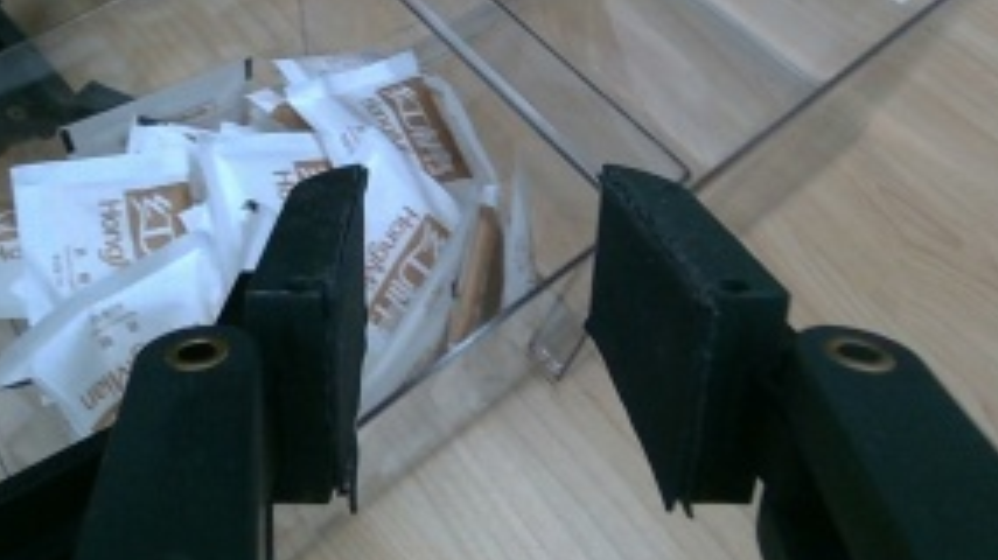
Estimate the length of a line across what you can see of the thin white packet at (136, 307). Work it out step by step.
Physical size: about 5.1 cm
Opposite edges: (51, 393), (204, 240)
Apparent size = sqrt((204 - 51)^2 + (393 - 240)^2) = 216 px
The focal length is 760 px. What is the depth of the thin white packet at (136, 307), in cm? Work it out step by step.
Distance from the camera = focal length * physical size / apparent size = 760 * 5.1 / 216 = 17.9 cm
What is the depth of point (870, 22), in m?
0.31
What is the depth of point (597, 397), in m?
0.26
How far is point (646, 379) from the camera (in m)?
0.09
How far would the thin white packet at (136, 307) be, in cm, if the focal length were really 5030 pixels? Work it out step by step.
Distance from the camera = focal length * physical size / apparent size = 5030 * 5.1 / 216 = 118.8 cm
